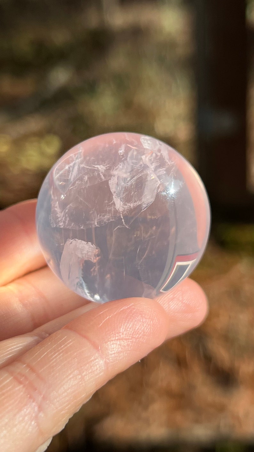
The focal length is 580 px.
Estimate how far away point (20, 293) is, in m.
0.17
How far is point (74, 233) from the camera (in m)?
0.14
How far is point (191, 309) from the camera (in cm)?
16.2
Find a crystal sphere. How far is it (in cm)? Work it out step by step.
Pixel: (123, 217)
Endpoints: (37, 228), (208, 205)
Size in the image = sqrt((208 - 37)^2 + (228 - 205)^2) = 173 px
Physical size ≈ 4.2 cm
Depth = focal length * physical size / size in the image = 580 * 4.2 / 173 = 14.1 cm
